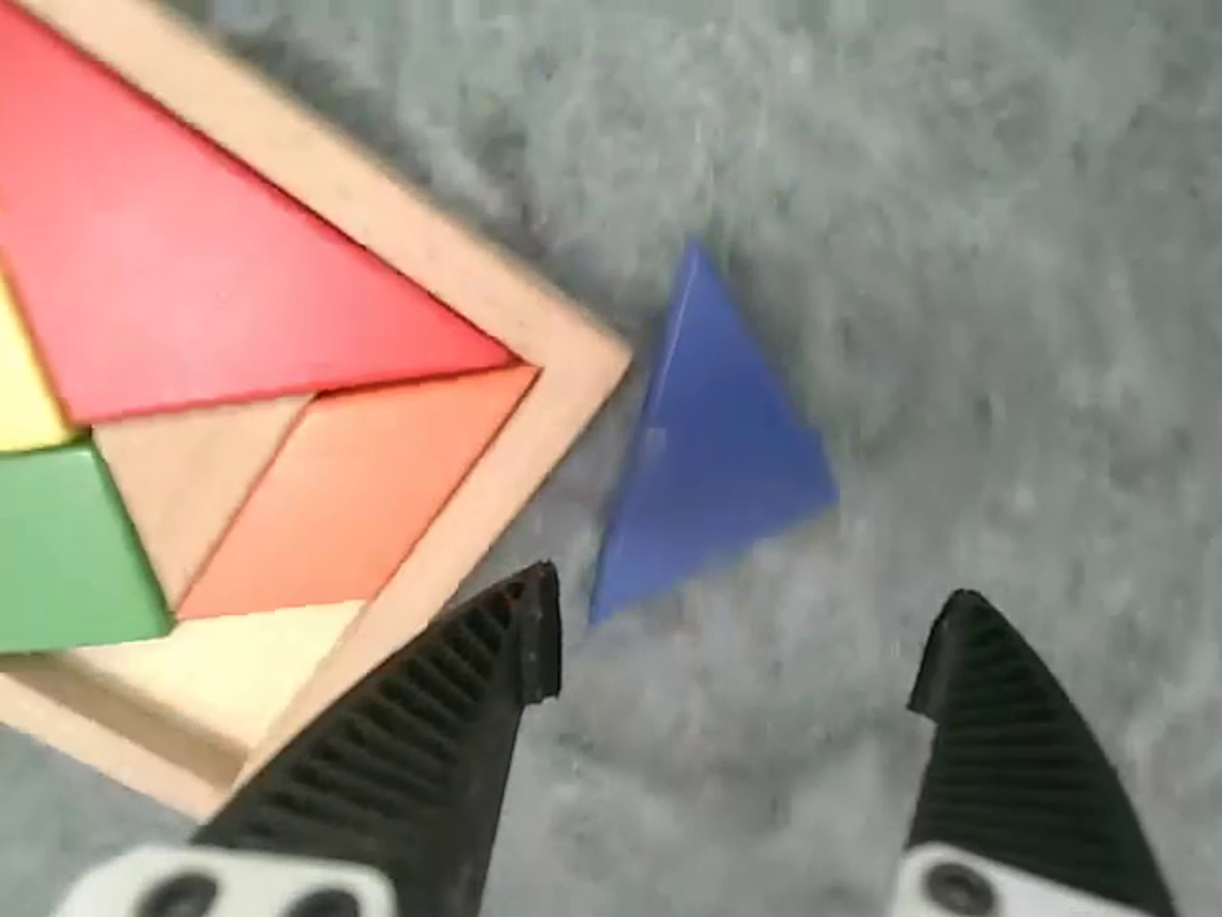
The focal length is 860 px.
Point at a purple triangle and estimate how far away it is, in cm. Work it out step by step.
Pixel: (707, 449)
Endpoints: (635, 429), (835, 488)
Apparent span = sqrt((835 - 635)**2 + (488 - 429)**2) = 209 px
True span ~ 3.5 cm
Depth = focal length * true span / apparent span = 860 * 3.5 / 209 = 14.4 cm
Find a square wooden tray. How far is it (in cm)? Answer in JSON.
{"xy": [575, 356], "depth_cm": 13.2}
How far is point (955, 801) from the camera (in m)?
0.085
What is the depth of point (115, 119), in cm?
11.9
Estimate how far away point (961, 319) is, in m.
0.137
